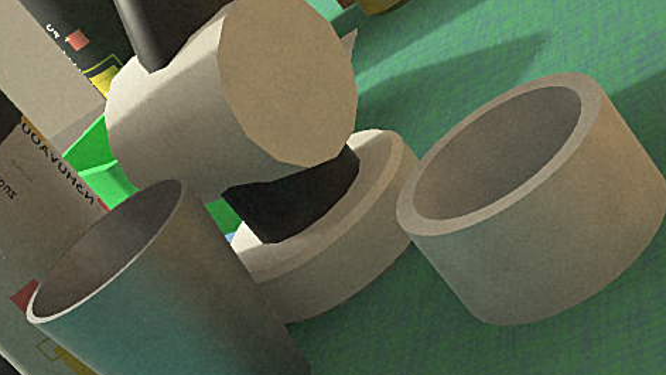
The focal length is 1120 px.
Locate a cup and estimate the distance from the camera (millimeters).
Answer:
[176, 321], 444 millimeters

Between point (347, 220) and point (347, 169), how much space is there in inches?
1.38

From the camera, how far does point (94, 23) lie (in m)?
0.81

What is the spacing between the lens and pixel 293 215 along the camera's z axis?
0.53 meters

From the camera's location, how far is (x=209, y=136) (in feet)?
1.62

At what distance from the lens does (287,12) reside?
0.52m

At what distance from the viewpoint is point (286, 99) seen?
502mm

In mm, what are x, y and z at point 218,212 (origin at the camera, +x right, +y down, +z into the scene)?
(-70, 15, 679)

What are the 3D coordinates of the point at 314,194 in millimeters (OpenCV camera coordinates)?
(-9, 3, 528)

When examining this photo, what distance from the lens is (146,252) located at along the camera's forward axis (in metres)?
0.43

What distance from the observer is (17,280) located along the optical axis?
512 millimetres

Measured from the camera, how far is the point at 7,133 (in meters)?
0.51
